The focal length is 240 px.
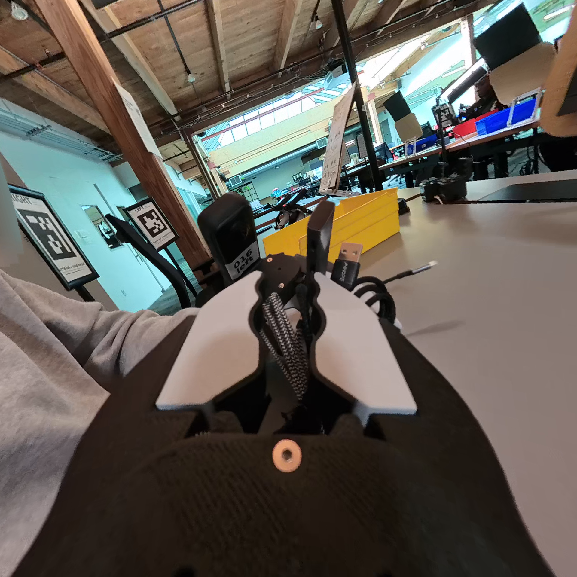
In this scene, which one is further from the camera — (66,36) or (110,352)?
(66,36)

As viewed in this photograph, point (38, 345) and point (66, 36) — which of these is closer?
point (38, 345)

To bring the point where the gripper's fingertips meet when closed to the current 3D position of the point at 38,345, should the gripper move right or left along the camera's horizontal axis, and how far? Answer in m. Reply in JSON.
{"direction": "left", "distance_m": 0.258}

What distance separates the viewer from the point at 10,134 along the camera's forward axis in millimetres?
3151

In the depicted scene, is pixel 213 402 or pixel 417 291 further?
pixel 417 291

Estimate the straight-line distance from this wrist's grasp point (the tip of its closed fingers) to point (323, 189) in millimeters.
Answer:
1339

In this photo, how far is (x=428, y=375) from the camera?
73 mm

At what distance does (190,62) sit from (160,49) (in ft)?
2.126

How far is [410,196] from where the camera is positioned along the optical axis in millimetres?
844

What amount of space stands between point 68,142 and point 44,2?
364.9cm

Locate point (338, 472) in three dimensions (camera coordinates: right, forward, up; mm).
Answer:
(10, 48, -37)

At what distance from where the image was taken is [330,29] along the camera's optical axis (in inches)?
193.52

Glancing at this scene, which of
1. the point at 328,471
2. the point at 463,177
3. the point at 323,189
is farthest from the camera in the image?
the point at 323,189

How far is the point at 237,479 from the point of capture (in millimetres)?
47

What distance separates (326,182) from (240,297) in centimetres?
134.4

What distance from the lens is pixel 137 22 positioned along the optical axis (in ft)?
8.554

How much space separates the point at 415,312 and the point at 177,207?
1.879 meters

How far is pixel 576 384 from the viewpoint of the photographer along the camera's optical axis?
170 mm

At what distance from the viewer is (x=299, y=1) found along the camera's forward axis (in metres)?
3.443

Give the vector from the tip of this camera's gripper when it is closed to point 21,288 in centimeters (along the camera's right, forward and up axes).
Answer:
(-32.2, 14.7, -0.7)

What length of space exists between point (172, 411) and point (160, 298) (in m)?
5.354

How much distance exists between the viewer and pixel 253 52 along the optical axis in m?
4.634

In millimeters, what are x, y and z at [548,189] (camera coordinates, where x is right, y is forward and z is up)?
(506, 472, 192)

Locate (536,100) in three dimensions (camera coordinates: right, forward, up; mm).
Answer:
(1480, 1444, 1123)

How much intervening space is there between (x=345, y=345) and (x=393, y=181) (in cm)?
514.9

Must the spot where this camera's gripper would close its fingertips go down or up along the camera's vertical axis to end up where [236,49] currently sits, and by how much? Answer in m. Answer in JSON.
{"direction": "up", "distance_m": 4.294}

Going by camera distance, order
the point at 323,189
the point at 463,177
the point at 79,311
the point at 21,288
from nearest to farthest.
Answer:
the point at 21,288
the point at 79,311
the point at 463,177
the point at 323,189
